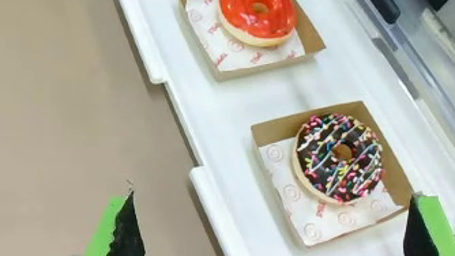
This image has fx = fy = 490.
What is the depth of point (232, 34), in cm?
55.5
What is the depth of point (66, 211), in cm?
39.8
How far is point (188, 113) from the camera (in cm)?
48.6
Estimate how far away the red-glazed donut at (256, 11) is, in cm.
58.7
